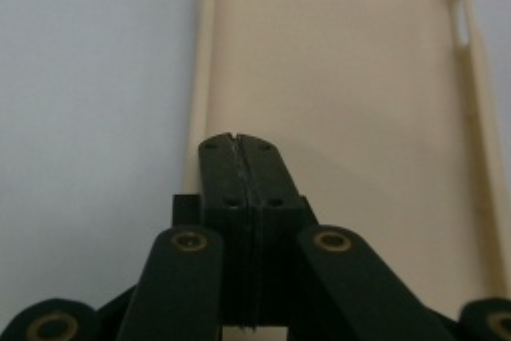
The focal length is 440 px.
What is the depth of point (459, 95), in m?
0.130
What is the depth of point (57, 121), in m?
0.120
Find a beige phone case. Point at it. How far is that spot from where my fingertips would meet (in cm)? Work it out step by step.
Where the fingertips would meet: pixel (229, 169), depth ≈ 11.2 cm
Beige phone case: pixel (341, 73), depth ≈ 13.0 cm
Forward = object depth - fingertip depth = 13.0 - 11.2 = 1.8 cm
Right of the fingertips ≈ 3.5 cm
Down from the fingertips ≈ -2.8 cm
Total distance = √(forward² + right² + down²) = √(1.8² + 3.5² + (-2.8)²) = 4.8 cm
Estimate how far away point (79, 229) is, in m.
0.110
